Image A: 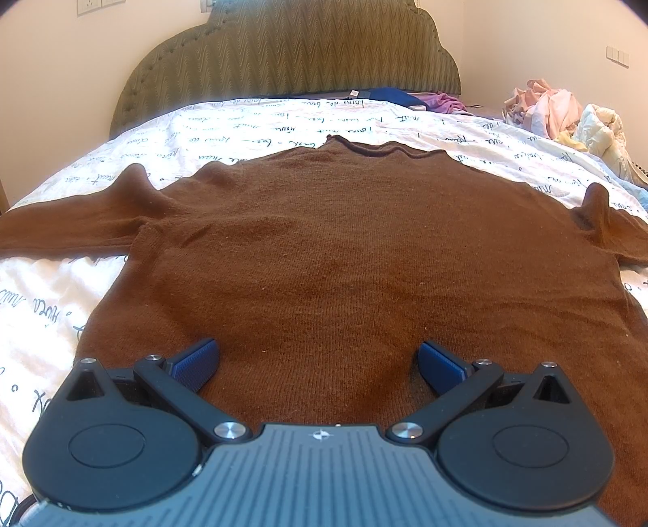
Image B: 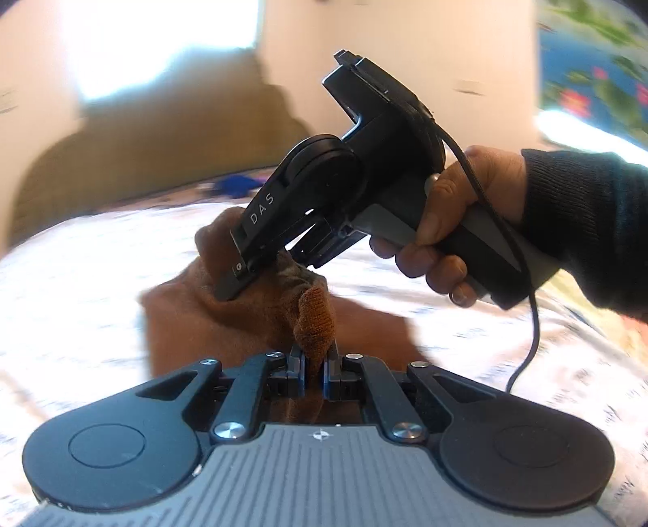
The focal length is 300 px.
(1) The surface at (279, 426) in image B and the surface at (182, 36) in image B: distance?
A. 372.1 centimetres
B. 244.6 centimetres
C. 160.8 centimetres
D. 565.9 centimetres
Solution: C
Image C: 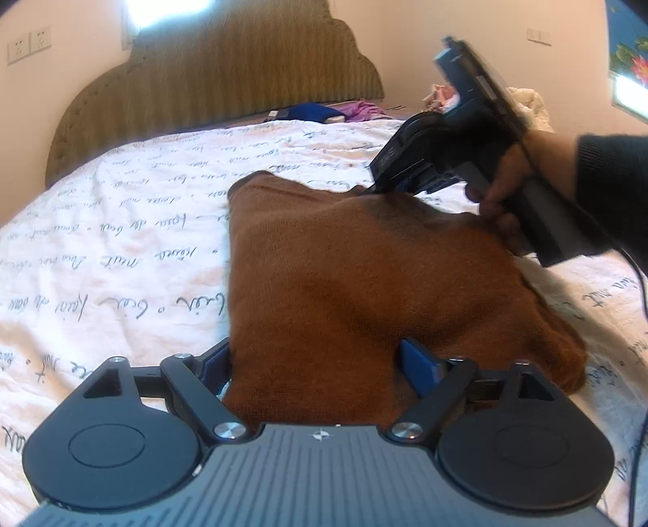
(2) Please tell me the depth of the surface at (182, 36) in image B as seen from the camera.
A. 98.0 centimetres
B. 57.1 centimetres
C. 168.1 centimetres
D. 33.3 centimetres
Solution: A
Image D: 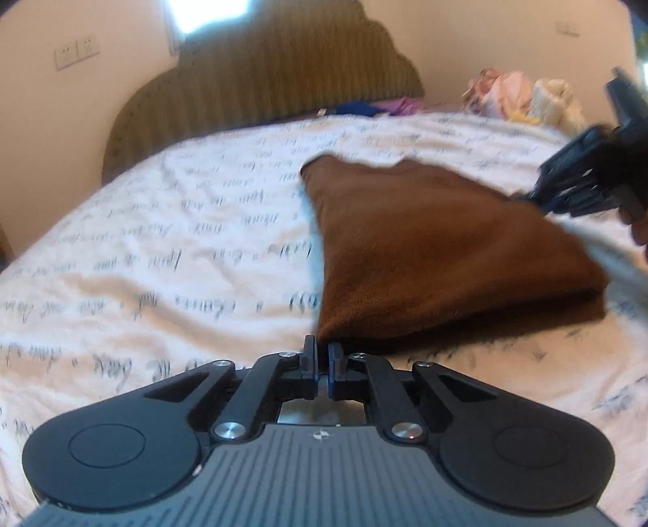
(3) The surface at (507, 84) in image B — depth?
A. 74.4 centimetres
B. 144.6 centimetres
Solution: B
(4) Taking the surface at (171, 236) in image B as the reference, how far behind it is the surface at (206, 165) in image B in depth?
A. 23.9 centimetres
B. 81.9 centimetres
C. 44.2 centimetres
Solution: B
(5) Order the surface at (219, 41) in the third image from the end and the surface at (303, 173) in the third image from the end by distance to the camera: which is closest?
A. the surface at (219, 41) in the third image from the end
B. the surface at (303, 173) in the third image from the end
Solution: B
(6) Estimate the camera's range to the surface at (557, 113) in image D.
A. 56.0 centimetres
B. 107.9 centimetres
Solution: A
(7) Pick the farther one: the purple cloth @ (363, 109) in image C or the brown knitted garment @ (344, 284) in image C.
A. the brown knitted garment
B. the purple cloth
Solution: B
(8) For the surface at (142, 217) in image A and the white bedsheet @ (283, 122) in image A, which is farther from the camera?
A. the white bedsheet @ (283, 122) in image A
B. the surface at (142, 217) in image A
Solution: A
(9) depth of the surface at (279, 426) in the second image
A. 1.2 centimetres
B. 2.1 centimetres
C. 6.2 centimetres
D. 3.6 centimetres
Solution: C
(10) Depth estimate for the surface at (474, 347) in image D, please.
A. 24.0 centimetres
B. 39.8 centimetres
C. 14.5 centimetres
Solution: C
